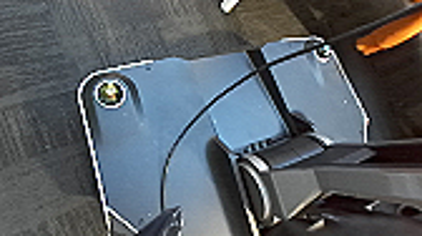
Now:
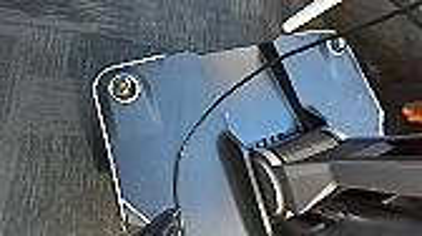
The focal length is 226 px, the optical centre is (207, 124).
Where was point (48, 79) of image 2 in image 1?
[12, 165]
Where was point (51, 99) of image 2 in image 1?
[25, 183]
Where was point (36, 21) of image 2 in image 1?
out of view
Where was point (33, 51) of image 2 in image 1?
out of view
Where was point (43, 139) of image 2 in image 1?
[37, 225]
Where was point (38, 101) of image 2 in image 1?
[13, 192]
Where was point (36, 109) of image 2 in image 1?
[14, 200]
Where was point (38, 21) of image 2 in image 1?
out of view
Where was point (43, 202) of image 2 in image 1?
out of view
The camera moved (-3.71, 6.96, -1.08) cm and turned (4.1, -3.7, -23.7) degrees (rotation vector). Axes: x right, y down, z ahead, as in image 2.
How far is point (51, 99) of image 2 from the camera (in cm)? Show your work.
Match in image 1: (25, 183)
Lens distortion: small
Without the rotation = (25, 183) rotated by (-4.1, 3.7, 23.7) degrees = (35, 124)
Parallax in y = 124 - 99 = 25 px
Pixels from centre = 124 - 124 = 0 px
Depth = (focal length * move down - pixels from centre * move ahead) / parallax = (226 * 6.96 - 0 * (-1.08)) / 25 = (1572.96 - 0) / 25 = 1572.96 / 25 = 62.9 cm
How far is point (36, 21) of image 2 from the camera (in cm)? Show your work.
Match in image 1: out of view, so can't triangulate
Depth by eye ~ 63.8 cm
